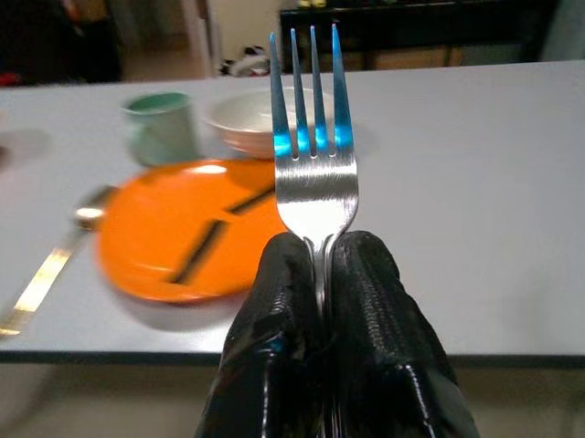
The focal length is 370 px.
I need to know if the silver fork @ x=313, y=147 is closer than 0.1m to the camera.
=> No.
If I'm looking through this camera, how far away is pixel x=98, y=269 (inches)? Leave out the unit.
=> 12.6
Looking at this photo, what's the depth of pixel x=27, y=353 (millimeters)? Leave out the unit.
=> 259
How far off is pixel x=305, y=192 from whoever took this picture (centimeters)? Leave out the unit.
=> 11.2
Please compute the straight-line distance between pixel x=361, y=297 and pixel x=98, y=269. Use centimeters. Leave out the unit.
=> 31.0
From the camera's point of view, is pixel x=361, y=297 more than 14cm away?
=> No.
